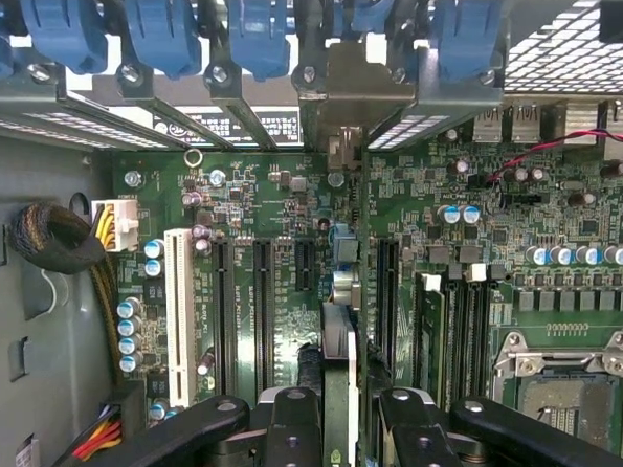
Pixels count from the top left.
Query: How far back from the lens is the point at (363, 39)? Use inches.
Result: 3.6
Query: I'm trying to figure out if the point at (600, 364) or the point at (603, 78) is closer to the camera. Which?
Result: point at (603, 78)
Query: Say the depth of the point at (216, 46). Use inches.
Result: 3.5
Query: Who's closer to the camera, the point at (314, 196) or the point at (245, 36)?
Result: point at (245, 36)
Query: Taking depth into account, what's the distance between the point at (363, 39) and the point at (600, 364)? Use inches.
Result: 8.4
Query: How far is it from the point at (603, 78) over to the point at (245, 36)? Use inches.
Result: 5.3
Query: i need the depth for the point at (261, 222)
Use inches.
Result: 8.1
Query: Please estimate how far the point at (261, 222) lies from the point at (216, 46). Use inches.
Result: 4.7
